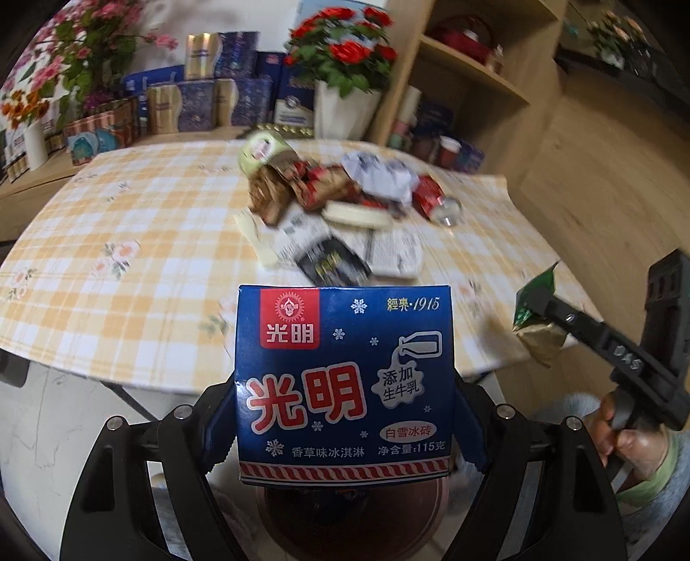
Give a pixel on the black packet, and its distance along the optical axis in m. <334, 263>, 0.247 m
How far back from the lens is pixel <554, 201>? 0.596 m
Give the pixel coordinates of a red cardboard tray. no red cardboard tray visible
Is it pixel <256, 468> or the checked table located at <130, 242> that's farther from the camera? the checked table located at <130, 242>
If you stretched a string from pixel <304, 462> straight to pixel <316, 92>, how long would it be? 0.728 m
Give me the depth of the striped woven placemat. can't see any striped woven placemat
